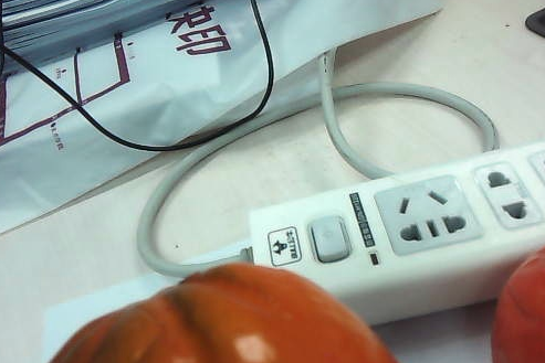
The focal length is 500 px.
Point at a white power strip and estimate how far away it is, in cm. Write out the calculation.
Location: (427, 241)
Edges: (433, 167), (466, 304)
Size in the image = √((466 − 433)² + (304 − 167)²) = 141 px
Actual size ≈ 5.8 cm
Depth = focal length × actual size / size in the image = 500 × 5.8 / 141 = 20.6 cm
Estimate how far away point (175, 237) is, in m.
0.272
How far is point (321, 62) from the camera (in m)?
0.295
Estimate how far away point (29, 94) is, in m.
0.348
